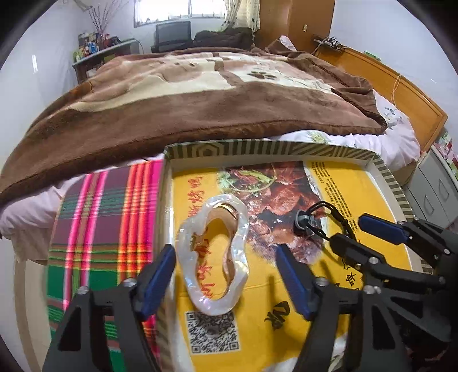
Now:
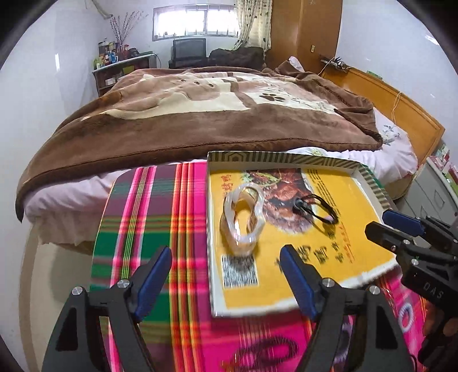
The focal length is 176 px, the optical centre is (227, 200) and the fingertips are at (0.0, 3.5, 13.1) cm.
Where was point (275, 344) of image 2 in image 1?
out of view
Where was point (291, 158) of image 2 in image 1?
[290, 148]
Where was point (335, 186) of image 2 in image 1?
[346, 184]
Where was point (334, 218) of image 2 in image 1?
[350, 236]
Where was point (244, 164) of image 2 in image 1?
[221, 160]
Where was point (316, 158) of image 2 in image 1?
[324, 147]
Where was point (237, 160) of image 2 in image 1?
[211, 155]
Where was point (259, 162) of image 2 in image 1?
[244, 155]
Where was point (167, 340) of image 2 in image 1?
out of view
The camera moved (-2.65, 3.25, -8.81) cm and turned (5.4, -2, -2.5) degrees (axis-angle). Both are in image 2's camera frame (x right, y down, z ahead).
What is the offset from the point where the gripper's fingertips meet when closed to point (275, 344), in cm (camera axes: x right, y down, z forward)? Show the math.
In image 1: out of view, so can't triangulate
Estimated depth ≈ 13.3 cm
Right of the camera ≈ 5.0 cm
Down from the camera ≈ 15.1 cm
Offset = (right, down, depth) - fingertips = (5.0, 15.1, 13.3) - (0.0, 3.5, 13.1) = (5.0, 11.6, 0.2) cm
Between the fingers? no
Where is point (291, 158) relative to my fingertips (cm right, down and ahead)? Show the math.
In image 1: (290, 148)
Lens distortion: small
With the camera's turn undone = (290, 148) rotated by (-5.4, 2, 2.5) degrees = (297, 168)
Parallax in y = 168 - 158 = 10 px
Pixels from centre = 168 - 200 = -32 px
Depth = (focal length · move down - pixels from centre · move ahead) / parallax = (176 · 3.25 - (-32) · (-8.81)) / 10 = (572 - 281.92) / 10 = 290.08 / 10 = 29.0 cm
Right of the camera ≈ 11.4 cm
Down from the camera ≈ -7.3 cm
Offset = (right, down, depth) - fingertips = (11.4, -7.3, 29.0) - (0.0, 3.5, 13.1) = (11.4, -10.8, 15.9) cm
Between the fingers? no
